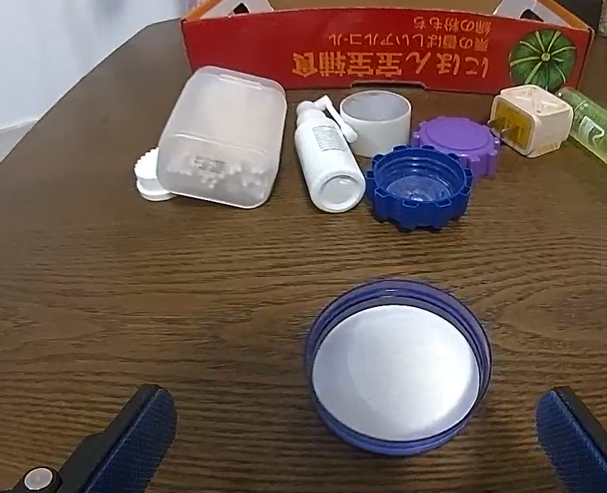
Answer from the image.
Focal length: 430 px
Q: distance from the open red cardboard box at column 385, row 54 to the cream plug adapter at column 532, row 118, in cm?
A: 12.6
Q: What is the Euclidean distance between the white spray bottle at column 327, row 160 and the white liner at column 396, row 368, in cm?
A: 10.7
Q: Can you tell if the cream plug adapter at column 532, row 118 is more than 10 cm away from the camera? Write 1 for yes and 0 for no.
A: 1
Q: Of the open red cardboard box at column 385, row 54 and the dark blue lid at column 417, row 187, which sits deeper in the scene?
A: open red cardboard box
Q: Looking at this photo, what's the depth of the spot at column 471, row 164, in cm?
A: 22.0
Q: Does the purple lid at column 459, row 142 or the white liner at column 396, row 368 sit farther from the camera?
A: purple lid
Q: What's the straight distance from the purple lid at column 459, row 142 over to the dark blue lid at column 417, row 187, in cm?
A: 4.6
